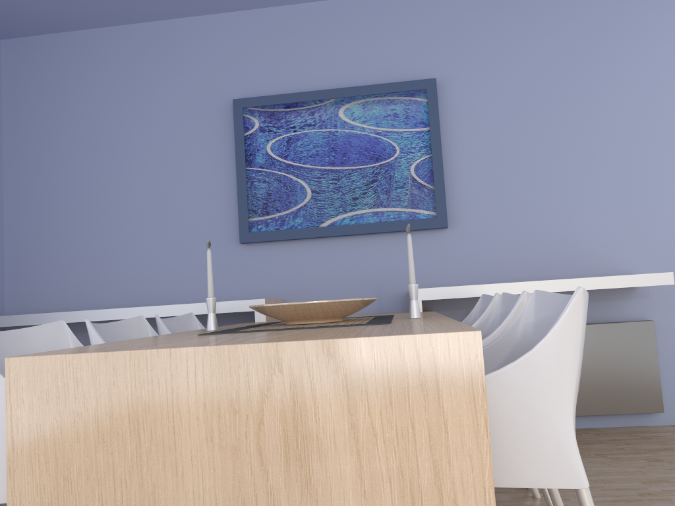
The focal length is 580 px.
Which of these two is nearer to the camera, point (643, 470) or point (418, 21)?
point (643, 470)

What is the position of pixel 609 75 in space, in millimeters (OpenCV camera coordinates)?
(1603, -1047, 3447)

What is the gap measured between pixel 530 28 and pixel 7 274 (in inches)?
143

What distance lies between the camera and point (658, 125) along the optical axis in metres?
3.39

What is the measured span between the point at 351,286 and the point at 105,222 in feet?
5.35

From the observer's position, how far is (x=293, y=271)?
3572mm

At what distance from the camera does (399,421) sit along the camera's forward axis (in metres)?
1.15

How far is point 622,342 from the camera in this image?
3246 millimetres

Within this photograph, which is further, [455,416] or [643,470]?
[643,470]

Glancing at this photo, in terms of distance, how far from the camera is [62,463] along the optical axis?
1219 mm

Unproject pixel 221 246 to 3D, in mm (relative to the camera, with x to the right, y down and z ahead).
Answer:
(-720, -39, 3638)

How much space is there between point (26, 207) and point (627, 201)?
3725 mm

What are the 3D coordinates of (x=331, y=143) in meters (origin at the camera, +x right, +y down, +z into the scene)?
(-0.04, -0.66, 3.54)

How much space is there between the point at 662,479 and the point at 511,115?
6.87ft

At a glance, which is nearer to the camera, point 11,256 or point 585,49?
point 585,49

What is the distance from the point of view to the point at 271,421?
3.86 feet

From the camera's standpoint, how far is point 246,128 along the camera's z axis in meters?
3.61

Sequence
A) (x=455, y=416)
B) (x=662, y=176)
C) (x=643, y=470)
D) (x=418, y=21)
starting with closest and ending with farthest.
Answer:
(x=455, y=416), (x=643, y=470), (x=662, y=176), (x=418, y=21)

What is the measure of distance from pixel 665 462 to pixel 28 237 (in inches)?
149

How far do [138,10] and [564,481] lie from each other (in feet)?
11.8

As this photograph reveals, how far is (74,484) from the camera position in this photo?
47.8 inches

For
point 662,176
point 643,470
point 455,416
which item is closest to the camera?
point 455,416

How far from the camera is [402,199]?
346 centimetres
